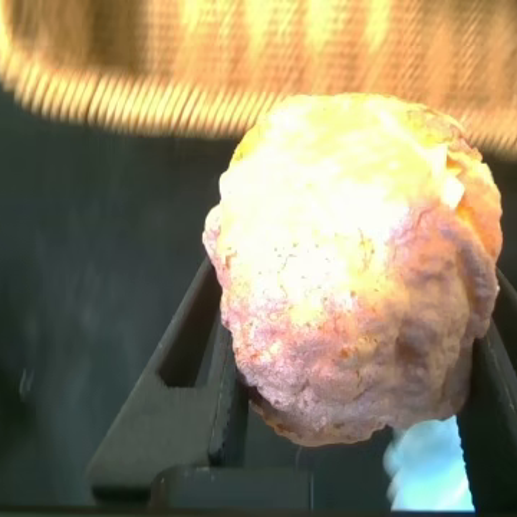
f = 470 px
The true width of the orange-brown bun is 4.9 cm.
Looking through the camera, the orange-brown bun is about 7.3 cm away.
